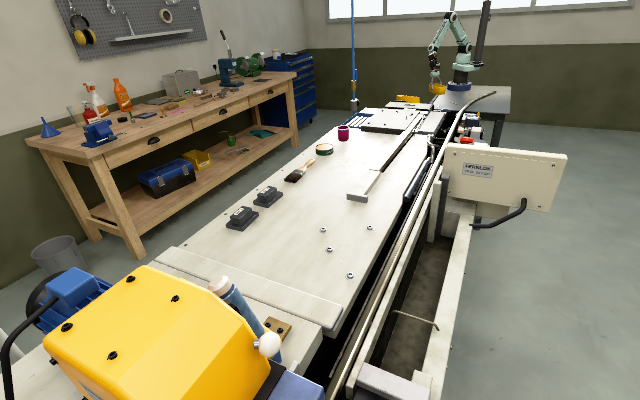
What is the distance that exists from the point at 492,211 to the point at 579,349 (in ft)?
3.285

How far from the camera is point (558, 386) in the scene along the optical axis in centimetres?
142.1

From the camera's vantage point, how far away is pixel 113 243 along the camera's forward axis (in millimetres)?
2571

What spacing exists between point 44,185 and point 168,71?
1.423m

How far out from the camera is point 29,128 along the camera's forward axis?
2176 mm

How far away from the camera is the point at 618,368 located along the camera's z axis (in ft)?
4.821

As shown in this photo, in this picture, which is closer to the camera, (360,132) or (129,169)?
(360,132)

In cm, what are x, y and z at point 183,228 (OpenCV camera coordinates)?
(-113.4, 23.7, 268.4)

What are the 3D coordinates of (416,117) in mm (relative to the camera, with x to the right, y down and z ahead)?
(546, -467, 1827)

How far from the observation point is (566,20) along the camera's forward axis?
3.564 meters

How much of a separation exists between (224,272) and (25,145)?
224.3 centimetres

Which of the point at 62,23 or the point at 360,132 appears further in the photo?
the point at 62,23

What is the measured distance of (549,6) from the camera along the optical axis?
352.7 cm

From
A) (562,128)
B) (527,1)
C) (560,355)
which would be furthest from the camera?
(562,128)

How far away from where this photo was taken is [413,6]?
163.19 inches

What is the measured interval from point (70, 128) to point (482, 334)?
2945mm

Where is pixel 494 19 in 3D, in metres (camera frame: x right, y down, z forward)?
(2.078, -2.149, 3.845)

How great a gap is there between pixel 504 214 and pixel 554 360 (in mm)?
908

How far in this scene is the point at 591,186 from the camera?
2800 mm

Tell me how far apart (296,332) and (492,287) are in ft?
5.431

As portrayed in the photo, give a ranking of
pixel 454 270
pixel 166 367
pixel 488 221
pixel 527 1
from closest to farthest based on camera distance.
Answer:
pixel 166 367
pixel 454 270
pixel 488 221
pixel 527 1

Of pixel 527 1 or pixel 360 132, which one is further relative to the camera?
pixel 527 1

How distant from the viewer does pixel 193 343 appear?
0.436 meters
